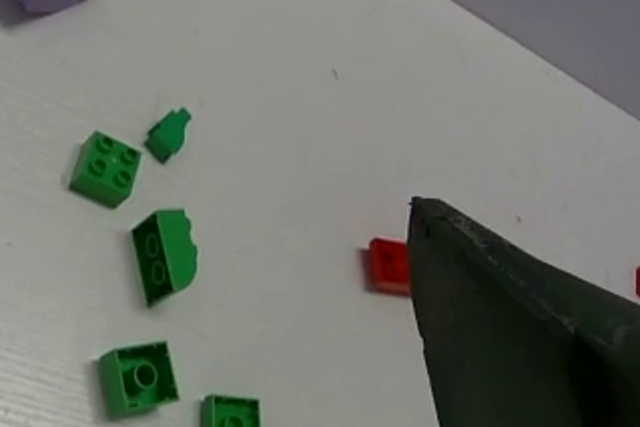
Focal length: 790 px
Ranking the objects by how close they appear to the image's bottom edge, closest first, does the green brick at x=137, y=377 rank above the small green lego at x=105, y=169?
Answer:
yes
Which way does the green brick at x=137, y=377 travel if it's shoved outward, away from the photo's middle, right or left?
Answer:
left
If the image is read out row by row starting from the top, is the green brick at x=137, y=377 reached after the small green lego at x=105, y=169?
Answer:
yes
